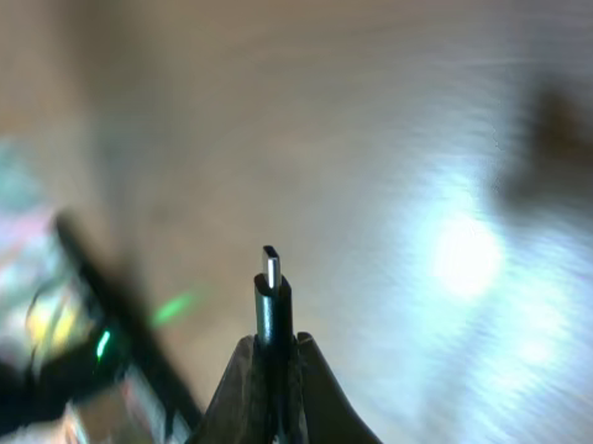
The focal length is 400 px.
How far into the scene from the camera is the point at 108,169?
1.026 feet

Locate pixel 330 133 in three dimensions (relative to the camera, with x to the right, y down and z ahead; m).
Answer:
(0.011, -0.030, 0.139)

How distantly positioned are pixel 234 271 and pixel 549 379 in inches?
5.79

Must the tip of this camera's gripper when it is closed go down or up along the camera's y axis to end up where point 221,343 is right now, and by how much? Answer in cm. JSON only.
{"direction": "down", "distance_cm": 4.6}

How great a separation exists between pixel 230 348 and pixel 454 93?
20.3cm

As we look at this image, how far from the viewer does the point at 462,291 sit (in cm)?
12.4

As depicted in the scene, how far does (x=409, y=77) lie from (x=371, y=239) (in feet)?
0.18

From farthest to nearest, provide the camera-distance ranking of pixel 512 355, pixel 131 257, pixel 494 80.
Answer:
pixel 131 257 → pixel 512 355 → pixel 494 80

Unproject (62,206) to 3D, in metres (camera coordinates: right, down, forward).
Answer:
(-0.287, -0.019, 0.468)

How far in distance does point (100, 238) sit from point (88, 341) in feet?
0.34

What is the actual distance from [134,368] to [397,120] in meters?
0.36

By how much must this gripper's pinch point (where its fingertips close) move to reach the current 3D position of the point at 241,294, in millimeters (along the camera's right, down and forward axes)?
(-23, 5, 125)

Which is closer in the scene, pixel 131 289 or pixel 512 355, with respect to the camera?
pixel 512 355

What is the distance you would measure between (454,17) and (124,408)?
0.40 meters

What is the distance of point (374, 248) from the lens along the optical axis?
0.14m

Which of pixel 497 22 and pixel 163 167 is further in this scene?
pixel 163 167

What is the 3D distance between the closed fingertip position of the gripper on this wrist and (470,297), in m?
0.07

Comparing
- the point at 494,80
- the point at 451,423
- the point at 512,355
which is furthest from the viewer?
the point at 451,423

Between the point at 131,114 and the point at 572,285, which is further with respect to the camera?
the point at 131,114

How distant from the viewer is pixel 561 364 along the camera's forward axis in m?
0.11

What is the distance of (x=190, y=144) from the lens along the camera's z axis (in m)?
0.21

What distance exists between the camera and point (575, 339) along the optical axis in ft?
0.35

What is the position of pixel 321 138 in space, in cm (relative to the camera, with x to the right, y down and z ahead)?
(0.9, -2.9, 14.3)

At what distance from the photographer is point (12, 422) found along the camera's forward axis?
0.31m

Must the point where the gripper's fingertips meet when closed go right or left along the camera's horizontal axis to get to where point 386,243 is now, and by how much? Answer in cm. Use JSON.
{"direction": "right", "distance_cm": 3.8}

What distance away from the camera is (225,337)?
10.01 inches

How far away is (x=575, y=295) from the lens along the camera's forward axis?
10.3 centimetres
